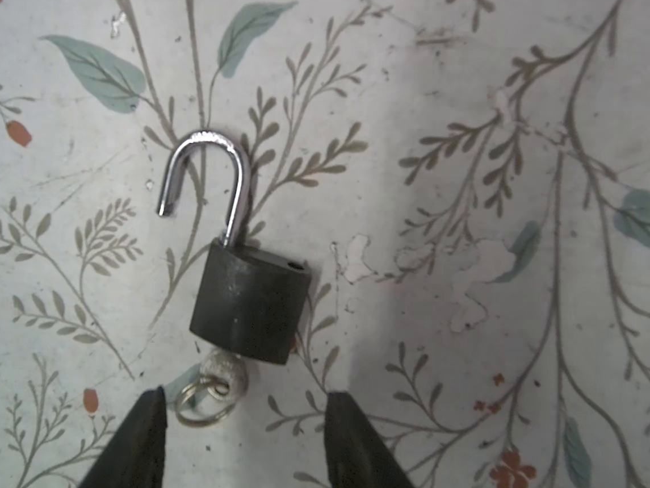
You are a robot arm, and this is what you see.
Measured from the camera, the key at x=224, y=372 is 0.127 metres away.
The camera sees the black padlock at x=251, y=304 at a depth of 0.113 metres.
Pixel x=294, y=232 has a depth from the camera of 0.123 metres.
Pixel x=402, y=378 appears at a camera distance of 0.142 metres.
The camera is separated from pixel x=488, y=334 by 0.142 metres.
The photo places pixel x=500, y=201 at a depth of 0.132 metres.
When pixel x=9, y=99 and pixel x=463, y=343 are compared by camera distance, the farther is pixel x=463, y=343.
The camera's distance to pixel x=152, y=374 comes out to 0.128 metres.
